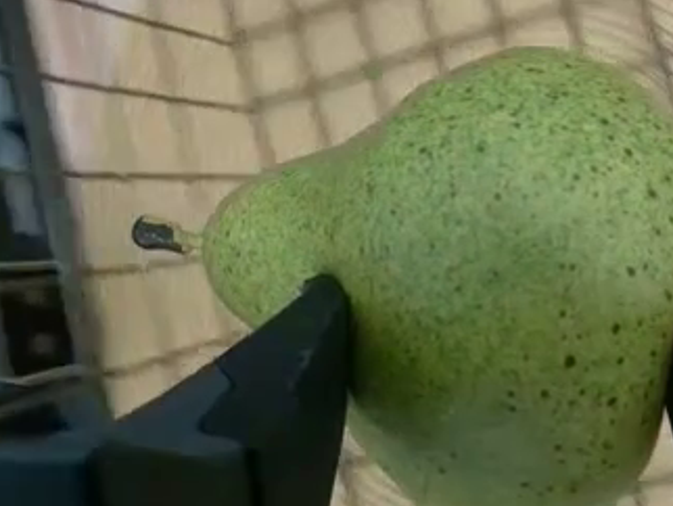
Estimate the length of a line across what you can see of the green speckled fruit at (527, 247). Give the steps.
Physical span ≈ 6.4 cm
Endpoints: (351, 416), (667, 114)
Span in the image = sqrt((667 - 351)^2 + (416 - 114)^2) = 437 px
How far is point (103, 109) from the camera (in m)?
0.288
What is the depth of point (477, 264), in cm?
8.7
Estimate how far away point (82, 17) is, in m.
0.293
